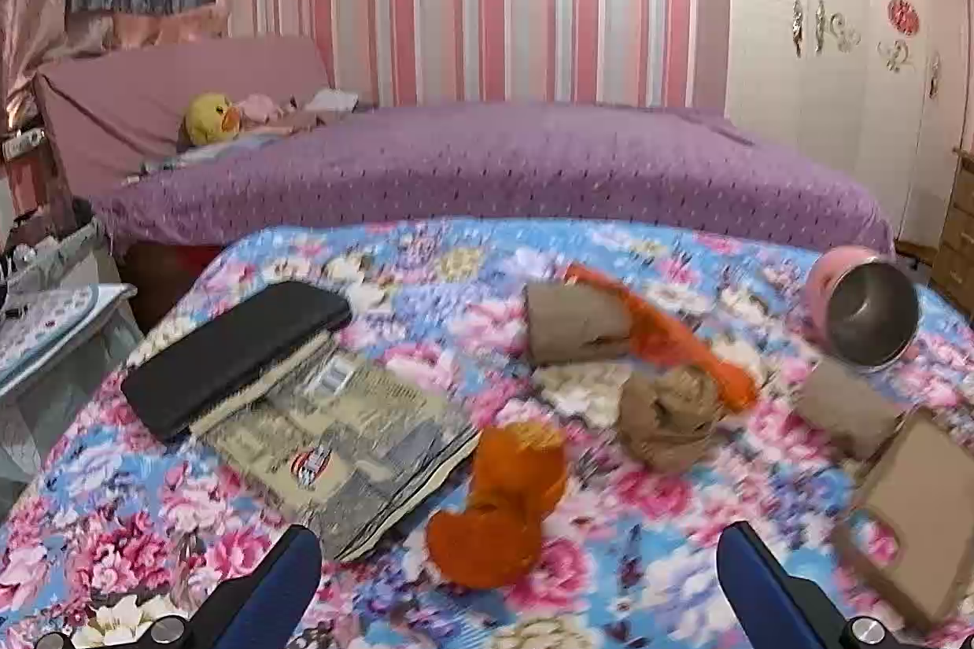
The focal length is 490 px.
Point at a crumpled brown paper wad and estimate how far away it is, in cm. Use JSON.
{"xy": [670, 409], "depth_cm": 19.3}
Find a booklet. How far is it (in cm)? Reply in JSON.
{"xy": [344, 444], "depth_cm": 20.3}
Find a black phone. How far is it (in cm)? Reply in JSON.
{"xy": [237, 358], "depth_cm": 25.1}
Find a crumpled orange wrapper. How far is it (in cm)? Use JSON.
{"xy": [505, 515], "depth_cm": 16.2}
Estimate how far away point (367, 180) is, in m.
0.90
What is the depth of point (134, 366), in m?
0.27
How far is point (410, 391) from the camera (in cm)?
23.6
